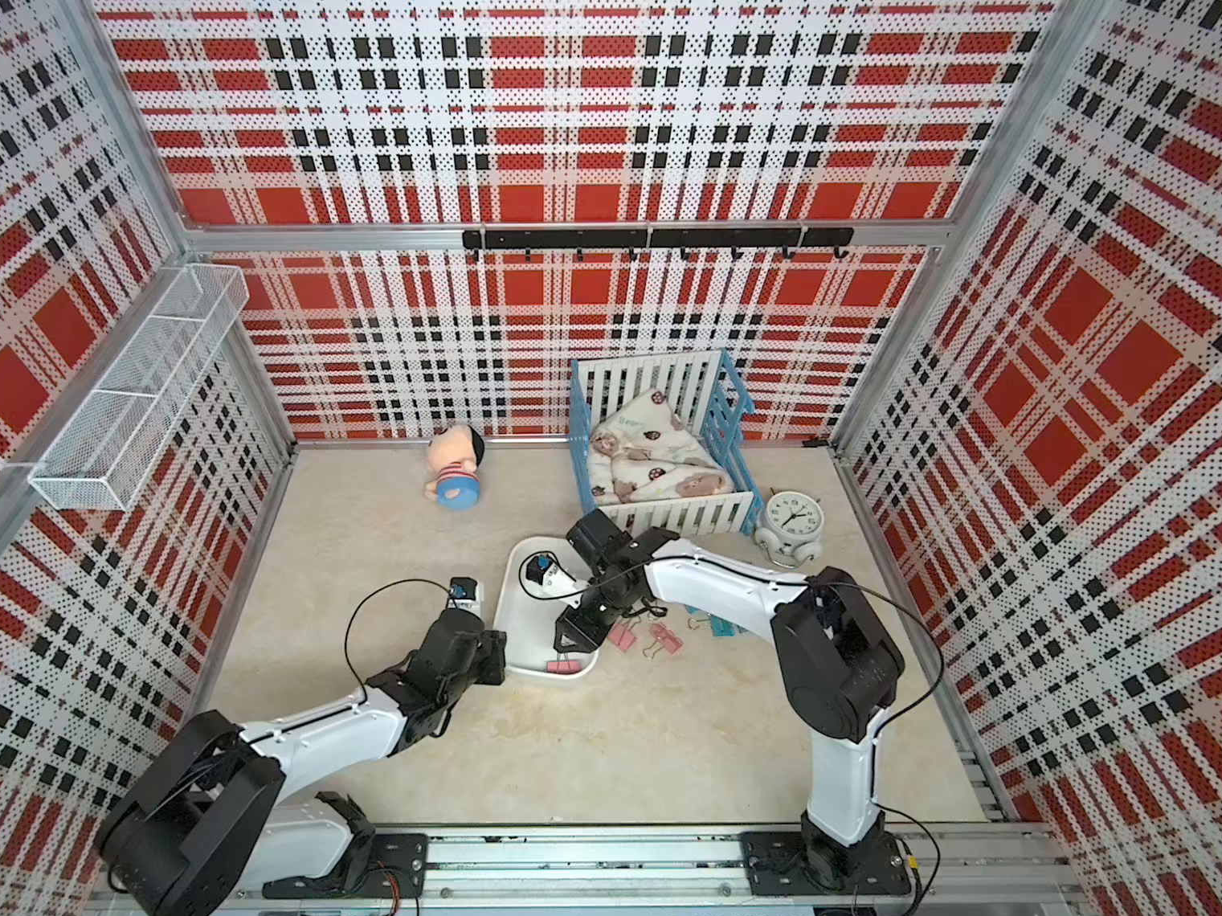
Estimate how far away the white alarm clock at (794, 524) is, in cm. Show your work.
Physical size ≈ 10.0 cm
Endpoints: (766, 516), (822, 533)
Size in the image = √((822 − 766)² + (533 − 516)²) = 59 px
Focal length ≈ 590 px
Depth = focal length × physical size / size in the image = 590 × 10.0 / 59 = 100.0 cm
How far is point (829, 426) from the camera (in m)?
1.25
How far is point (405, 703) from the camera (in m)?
0.63
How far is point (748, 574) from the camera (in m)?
0.58
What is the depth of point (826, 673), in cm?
50.1
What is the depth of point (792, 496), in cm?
107.9
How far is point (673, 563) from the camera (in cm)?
64.6
